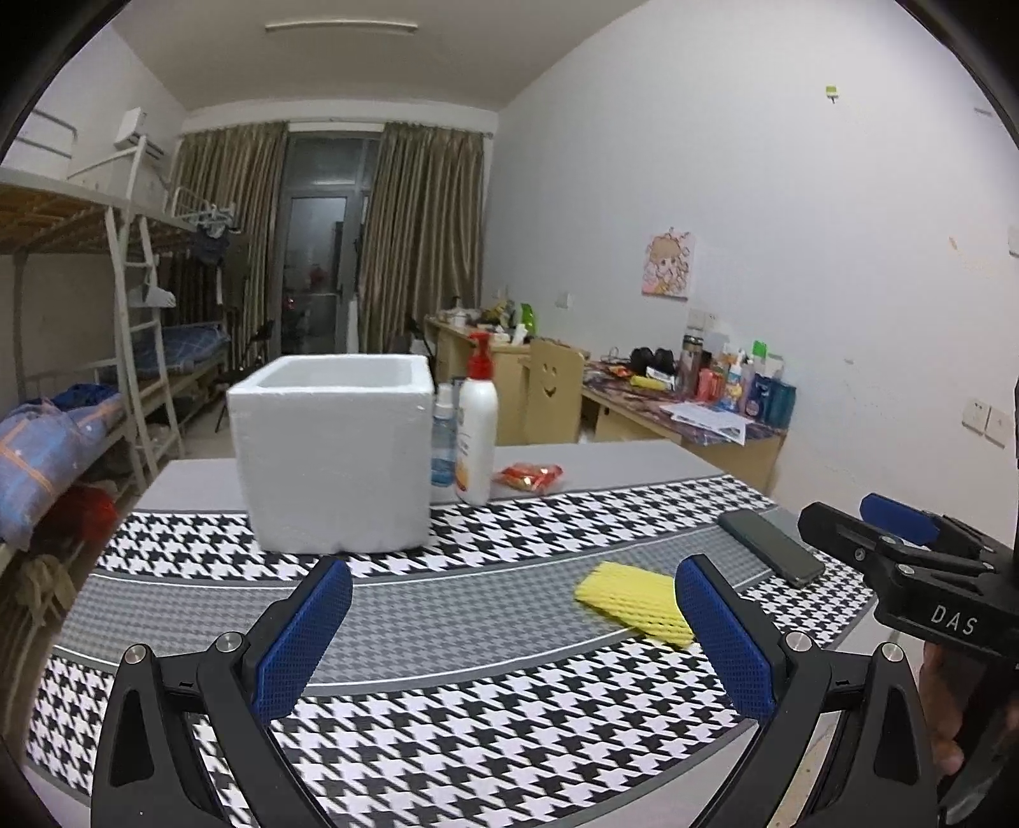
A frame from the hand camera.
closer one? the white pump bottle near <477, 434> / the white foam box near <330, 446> white foam box
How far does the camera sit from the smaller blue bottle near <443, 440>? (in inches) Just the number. 18.6
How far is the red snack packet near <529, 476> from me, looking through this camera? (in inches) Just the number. 19.6
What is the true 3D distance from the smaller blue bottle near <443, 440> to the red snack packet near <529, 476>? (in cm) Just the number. 11.7
